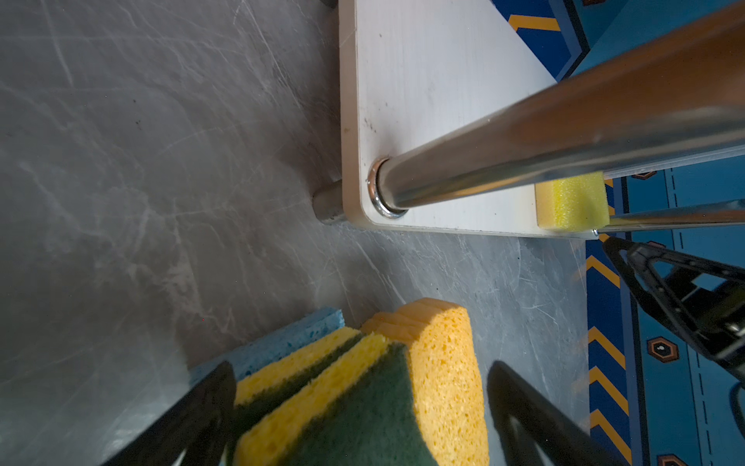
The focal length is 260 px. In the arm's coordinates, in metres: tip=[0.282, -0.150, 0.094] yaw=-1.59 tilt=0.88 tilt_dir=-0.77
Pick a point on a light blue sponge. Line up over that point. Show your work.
Light blue sponge: at (283, 342)
Going straight down, the gripper lands at: (338, 368)
Offset right in the picture ≈ -0.007 m
Offset up in the picture ≈ 0.004 m
Picture right, in the arm's axes = (cos(yaw), sin(yaw)) = (cos(-1.59), sin(-1.59)) = (-0.019, -1.000)
Picture up, in the arm's axes = (-sin(yaw), cos(yaw)) = (1.000, -0.019)
Move = offset right × picture right + offset up × picture up = -0.007 × (-0.019, -1.000) + 0.004 × (1.000, -0.019) = (0.004, 0.007) m
New position = tip + move = (0.282, -0.150) + (0.004, 0.007) = (0.286, -0.143) m
Distance to move = √(0.004² + 0.007²) = 0.008 m
Lined up before moving (within 0.02 m)? 0.008 < 0.02, so yes
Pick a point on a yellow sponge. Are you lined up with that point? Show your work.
Yellow sponge: at (570, 199)
Going straight down, the gripper lands at: (338, 368)
Offset right in the picture ≈ 0.269 m
Offset up in the picture ≈ 0.099 m
Picture right, in the arm's axes = (cos(yaw), sin(yaw)) = (cos(-1.59), sin(-1.59)) = (-0.019, -1.000)
Picture up, in the arm's axes = (-sin(yaw), cos(yaw)) = (1.000, -0.019)
Move = offset right × picture right + offset up × picture up = 0.269 × (-0.019, -1.000) + 0.099 × (1.000, -0.019) = (0.094, -0.271) m
New position = tip + move = (0.282, -0.150) + (0.094, -0.271) = (0.376, -0.421) m
Distance to move = √(0.094² + (-0.271)²) = 0.287 m
Lined up (within 0.02 m)? 0.287 ≥ 0.02, so no
